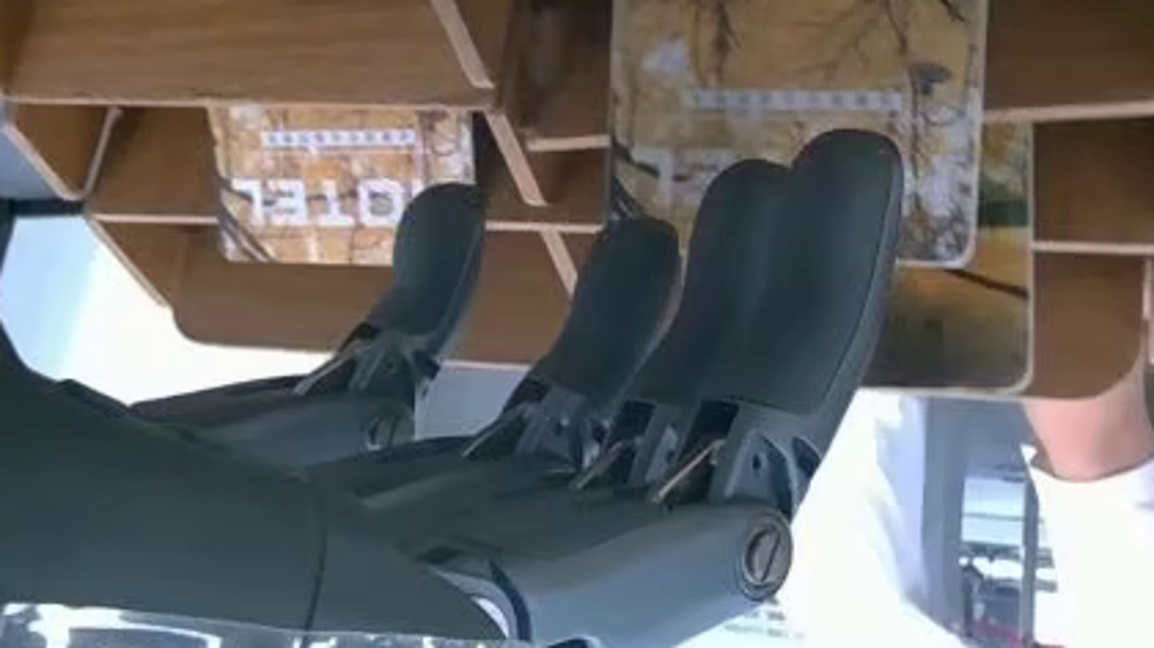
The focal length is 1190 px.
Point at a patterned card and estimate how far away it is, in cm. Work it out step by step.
Position in the image: (776, 50)
Edge pixels: (613, 93), (978, 110)
Apparent size = √((978 - 613)² + (110 - 93)²) = 365 px
Real size ≈ 5.2 cm
Depth = focal length · real size / apparent size = 1190 · 5.2 / 365 = 17.0 cm
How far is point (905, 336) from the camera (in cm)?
17.3
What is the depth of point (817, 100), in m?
0.165
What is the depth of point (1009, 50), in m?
0.163
